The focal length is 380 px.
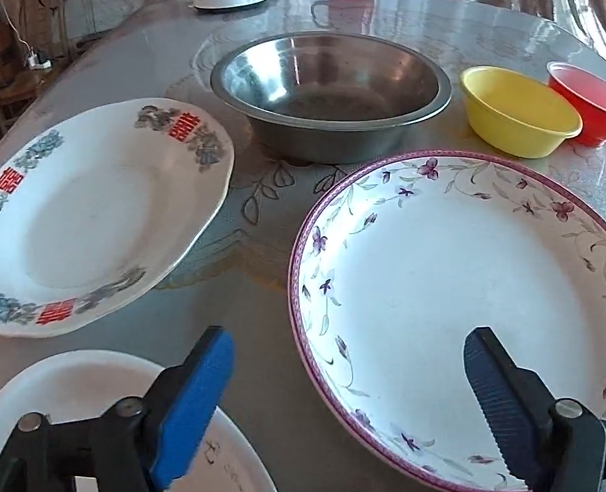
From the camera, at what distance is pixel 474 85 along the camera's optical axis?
0.28 meters

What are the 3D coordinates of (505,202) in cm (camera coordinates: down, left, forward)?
(-2.8, -13.0, 21.8)

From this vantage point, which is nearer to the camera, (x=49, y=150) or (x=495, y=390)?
(x=495, y=390)

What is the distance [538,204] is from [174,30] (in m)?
0.54

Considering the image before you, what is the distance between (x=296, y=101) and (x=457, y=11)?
52.5 cm

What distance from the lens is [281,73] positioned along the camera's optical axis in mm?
280

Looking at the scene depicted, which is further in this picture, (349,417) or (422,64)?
(422,64)

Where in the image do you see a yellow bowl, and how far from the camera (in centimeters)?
(519, 110), 29.4 centimeters

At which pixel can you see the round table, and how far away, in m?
(399, 9), 0.547 m

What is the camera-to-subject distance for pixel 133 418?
0.07m

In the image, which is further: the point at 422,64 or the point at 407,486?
the point at 422,64

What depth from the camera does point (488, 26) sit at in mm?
527

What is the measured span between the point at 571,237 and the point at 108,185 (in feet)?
1.04

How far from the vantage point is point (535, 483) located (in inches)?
2.19

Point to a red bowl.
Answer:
(592,101)

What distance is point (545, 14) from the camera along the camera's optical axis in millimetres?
1221

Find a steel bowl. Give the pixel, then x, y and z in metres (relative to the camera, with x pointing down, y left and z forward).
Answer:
(329, 95), at (-0.124, -0.020, 0.293)

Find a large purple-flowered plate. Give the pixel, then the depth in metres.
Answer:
(473, 303), 0.179 metres

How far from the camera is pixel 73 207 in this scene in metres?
0.23

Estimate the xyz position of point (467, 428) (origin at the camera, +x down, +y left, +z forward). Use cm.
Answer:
(8.0, -6.8, 13.8)

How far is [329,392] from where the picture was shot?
13.1 cm

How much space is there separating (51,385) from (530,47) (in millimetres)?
716
